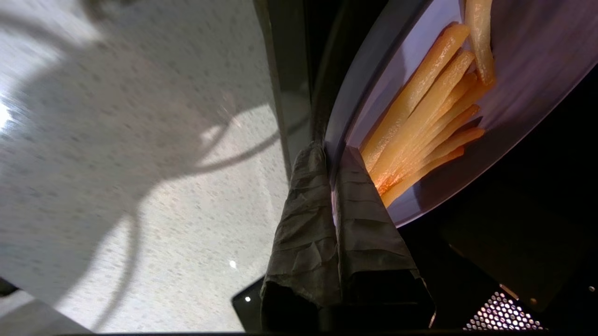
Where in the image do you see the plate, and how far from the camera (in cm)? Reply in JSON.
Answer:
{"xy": [523, 70], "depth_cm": 18.3}

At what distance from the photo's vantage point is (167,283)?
0.254m

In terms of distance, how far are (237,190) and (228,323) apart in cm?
22.8

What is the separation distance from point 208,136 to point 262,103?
4.1cm

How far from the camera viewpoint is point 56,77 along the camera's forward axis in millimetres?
122

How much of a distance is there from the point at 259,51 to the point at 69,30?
0.292 feet

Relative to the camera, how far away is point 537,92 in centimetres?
19.9

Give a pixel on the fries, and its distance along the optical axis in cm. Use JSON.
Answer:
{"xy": [420, 122], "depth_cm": 15.8}

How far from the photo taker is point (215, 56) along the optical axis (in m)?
0.160

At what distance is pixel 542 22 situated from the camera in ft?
0.528

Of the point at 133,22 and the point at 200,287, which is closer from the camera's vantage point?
the point at 133,22

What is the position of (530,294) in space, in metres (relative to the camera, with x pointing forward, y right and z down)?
(0.251, 0.193, 0.101)

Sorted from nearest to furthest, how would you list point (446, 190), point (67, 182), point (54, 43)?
point (54, 43)
point (67, 182)
point (446, 190)

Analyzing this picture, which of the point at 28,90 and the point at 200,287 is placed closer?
the point at 28,90

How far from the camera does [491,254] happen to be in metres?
0.273

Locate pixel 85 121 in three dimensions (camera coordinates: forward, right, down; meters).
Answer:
(0.139, -0.099, -0.024)

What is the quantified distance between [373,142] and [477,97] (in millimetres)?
72

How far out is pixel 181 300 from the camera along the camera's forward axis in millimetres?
281

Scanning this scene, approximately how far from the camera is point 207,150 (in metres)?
0.196
